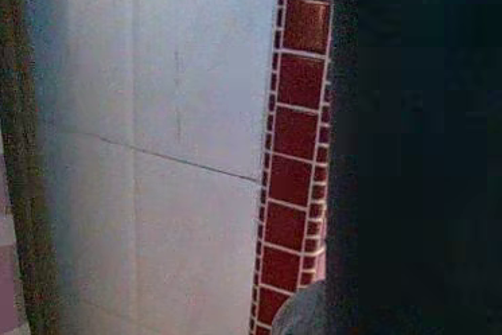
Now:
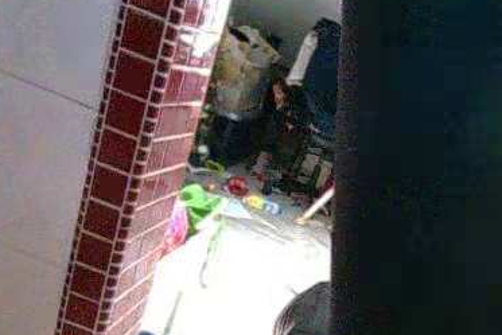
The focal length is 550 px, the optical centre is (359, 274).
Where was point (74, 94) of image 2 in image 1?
[233, 169]
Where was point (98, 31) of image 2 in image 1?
[252, 88]
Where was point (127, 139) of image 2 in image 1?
[295, 211]
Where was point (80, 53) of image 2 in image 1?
[235, 118]
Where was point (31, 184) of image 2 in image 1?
[201, 275]
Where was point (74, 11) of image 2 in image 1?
[225, 70]
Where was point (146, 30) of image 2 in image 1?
[304, 74]
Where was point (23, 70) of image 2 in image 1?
[182, 150]
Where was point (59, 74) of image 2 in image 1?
[217, 147]
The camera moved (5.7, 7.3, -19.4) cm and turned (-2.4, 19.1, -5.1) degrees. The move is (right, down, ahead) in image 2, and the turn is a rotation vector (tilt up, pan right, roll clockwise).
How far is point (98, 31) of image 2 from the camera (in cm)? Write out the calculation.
Match in image 1: (252, 88)
Lens distortion: small
Corrected for the turn = (252, 88) rotated by (2.4, -19.1, 5.1) degrees = (58, 16)
Shift in x = 58 - 98 = -40 px
Pixels from centre = 58 - 359 = -301 px
Depth = (focal length · move right - pixels from centre · move ahead) / shift = (550 · 5.7 - (-301) · (-19.4)) / (-40) = (3135 - 5839.4) / (-40) = -2704.4 / (-40) = 67.6 cm
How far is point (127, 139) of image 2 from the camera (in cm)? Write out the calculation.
Match in image 1: (295, 211)
Lens distortion: small
Corrected for the turn = (295, 211) rotated by (2.4, -19.1, 5.1) degrees = (101, 165)
Shift in x = 101 - 127 = -26 px
Pixels from centre = 101 - 359 = -258 px
Depth = (focal length · move right - pixels from centre · move ahead) / shift = (550 · 5.7 - (-258) · (-19.4)) / (-26) = (3135 - 5005.2) / (-26) = -1870.2 / (-26) = 71.9 cm
